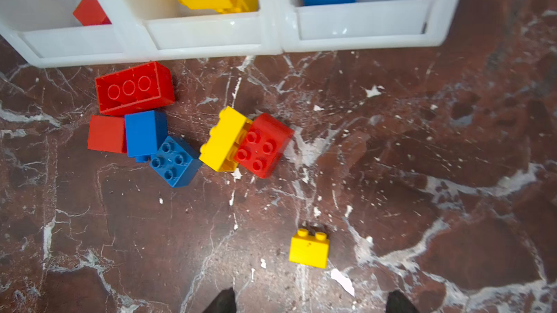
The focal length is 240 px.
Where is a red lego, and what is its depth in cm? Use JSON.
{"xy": [134, 90], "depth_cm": 21.5}
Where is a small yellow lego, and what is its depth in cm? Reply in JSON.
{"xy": [310, 248], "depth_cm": 19.7}
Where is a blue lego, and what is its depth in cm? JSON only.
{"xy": [175, 163], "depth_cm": 20.7}
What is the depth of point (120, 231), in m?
0.240
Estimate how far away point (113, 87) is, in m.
0.220
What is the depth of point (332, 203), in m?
0.210
